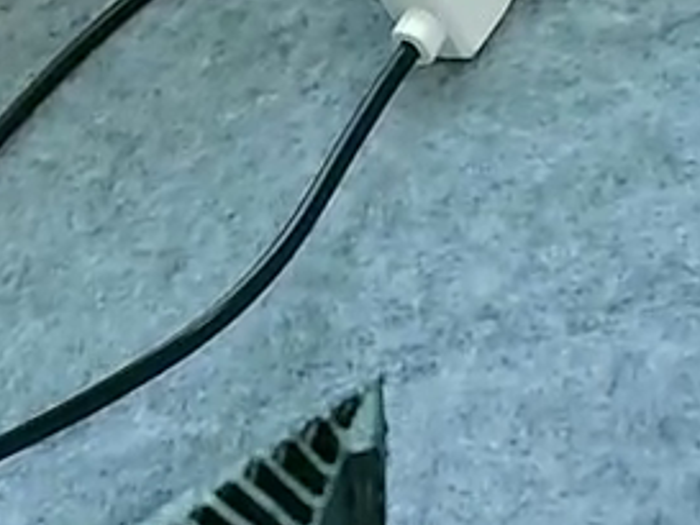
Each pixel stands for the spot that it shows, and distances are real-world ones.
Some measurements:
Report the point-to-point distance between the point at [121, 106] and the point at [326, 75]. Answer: Straight line: 71 millimetres.
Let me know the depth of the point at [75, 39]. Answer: Approximately 388 millimetres.
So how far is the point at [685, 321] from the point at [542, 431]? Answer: The distance is about 38 millimetres.
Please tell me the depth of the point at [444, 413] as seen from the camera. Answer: It's about 247 millimetres away.
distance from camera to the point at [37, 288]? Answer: The camera is 323 millimetres from the point at [37, 288].
